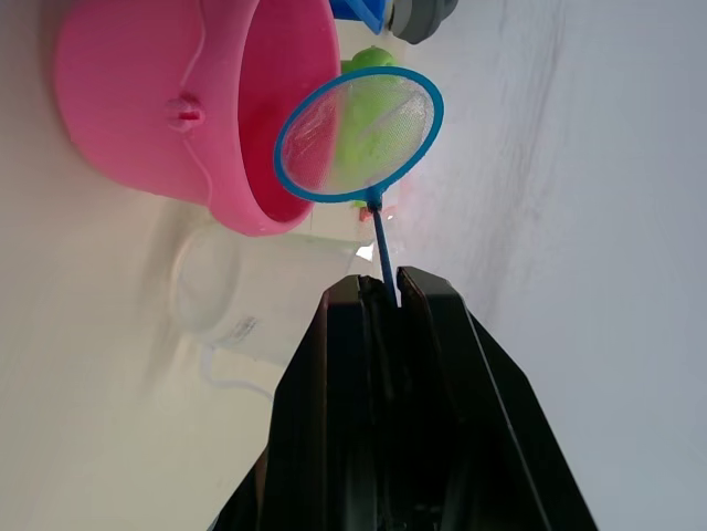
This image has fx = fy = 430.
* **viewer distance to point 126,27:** 148 mm
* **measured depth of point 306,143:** 167 mm
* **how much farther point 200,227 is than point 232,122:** 138 mm
